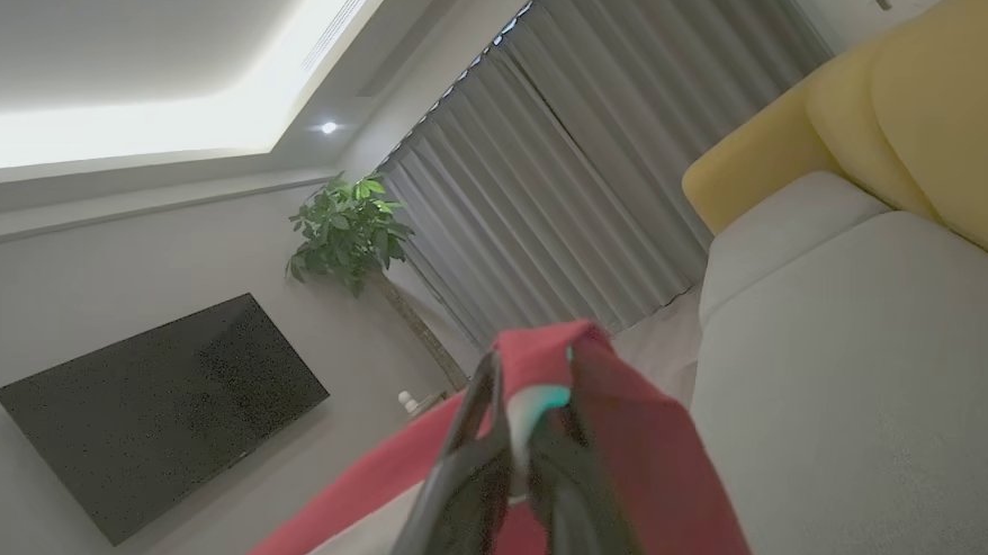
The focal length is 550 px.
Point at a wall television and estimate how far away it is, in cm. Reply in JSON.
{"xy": [154, 413], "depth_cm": 233.9}
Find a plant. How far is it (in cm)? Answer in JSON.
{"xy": [351, 227], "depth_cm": 340.0}
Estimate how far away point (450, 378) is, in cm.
368.0
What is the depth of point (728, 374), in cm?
104.8
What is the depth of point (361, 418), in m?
3.190
